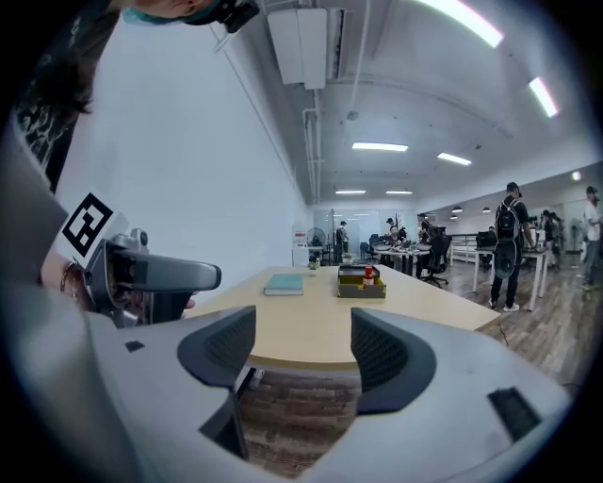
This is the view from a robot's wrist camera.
Question: Between point (295,138) and point (309,216), which is at greater depth?
Answer: Point (309,216)

Question: As seen in the photo, which lies farther from the camera: point (273,233) or point (358,202)?
Answer: Point (358,202)

Question: Of point (292,119) and point (276,128), which one is farther from the camera?
Answer: Point (292,119)

Question: Say whether point (310,213) is located less than 2.2 metres from the camera that shot this.
Answer: No

Question: I need the actual distance from point (309,216) to point (295,138), not the on-screen one. Give it in m.
Answer: Roughly 2.68 metres

